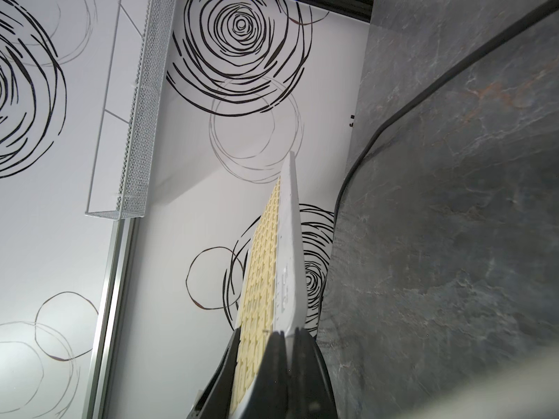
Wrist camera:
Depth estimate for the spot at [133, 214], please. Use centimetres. 40.3 cm.
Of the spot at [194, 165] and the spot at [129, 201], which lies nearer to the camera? The spot at [129, 201].
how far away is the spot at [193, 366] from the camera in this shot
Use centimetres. 48.4 cm.
